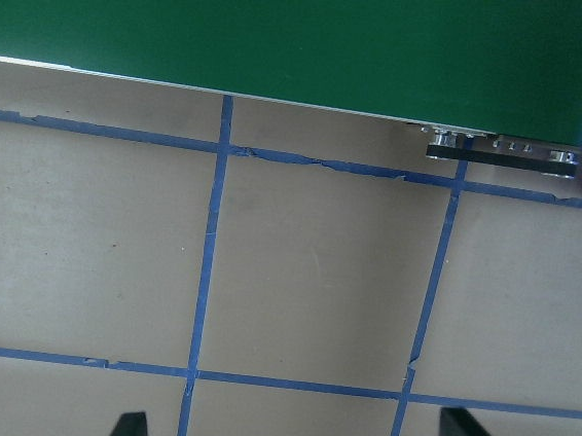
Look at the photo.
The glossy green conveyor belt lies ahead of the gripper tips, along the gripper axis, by 23.9 centimeters.
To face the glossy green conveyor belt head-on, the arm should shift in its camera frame up.
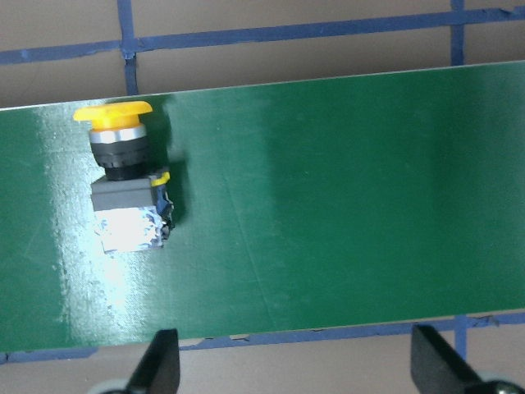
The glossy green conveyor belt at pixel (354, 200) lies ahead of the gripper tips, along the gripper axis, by 7.1 centimeters.
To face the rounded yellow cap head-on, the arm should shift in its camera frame up.
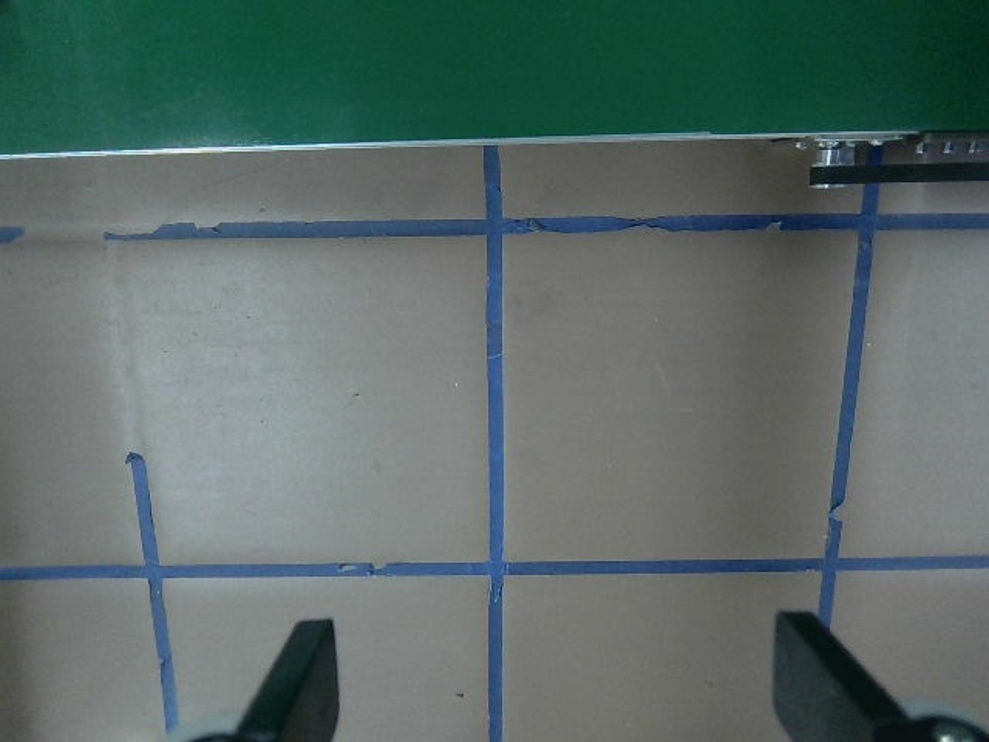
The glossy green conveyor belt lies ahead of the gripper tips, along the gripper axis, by 22.5 centimeters.
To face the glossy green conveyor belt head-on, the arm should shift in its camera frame up.
